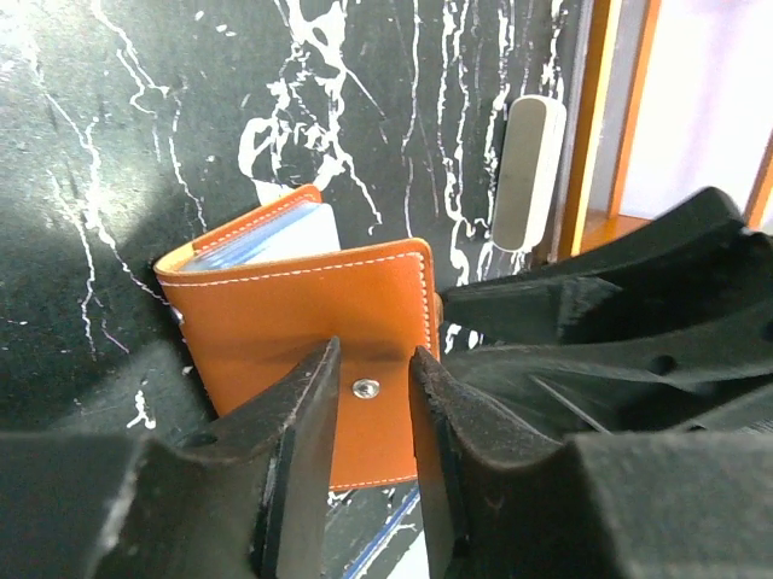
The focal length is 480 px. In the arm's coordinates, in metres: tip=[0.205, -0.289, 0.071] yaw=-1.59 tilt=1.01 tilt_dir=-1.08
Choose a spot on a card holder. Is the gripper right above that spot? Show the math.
Card holder: pixel (254, 319)
Spot straight below the gripper: (371, 352)
Gap right in the image ≈ -0.021 m
Gap up in the image ≈ 0.012 m
Image right, in the arm's axes = (cos(yaw), sin(yaw)) = (cos(-1.59), sin(-1.59)) = (-0.019, -1.000)
Image up, in the arm's axes = (-sin(yaw), cos(yaw)) = (1.000, -0.019)
Move = gap right × image right + gap up × image up = -0.021 × (-0.019, -1.000) + 0.012 × (1.000, -0.019) = (0.012, 0.021) m
New position = tip + move = (0.205, -0.289) + (0.012, 0.021) = (0.217, -0.268) m
Distance to move = √(0.012² + 0.021²) = 0.024 m
Lined up (within 0.02 m)? 0.024 ≥ 0.02, so no
